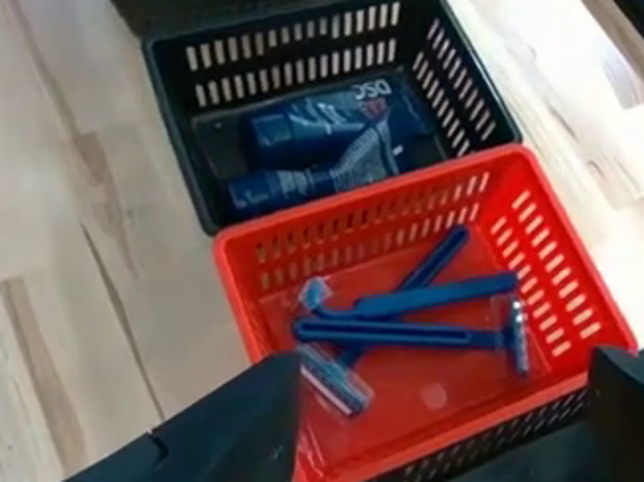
Which side edge, right or left, would the black basket at (x=451, y=70) leave the frame through if it took the shortest horizontal path out?
right
Is the part of the black basket at (x=451, y=70) lost if only the right half of the frame is kept?
no
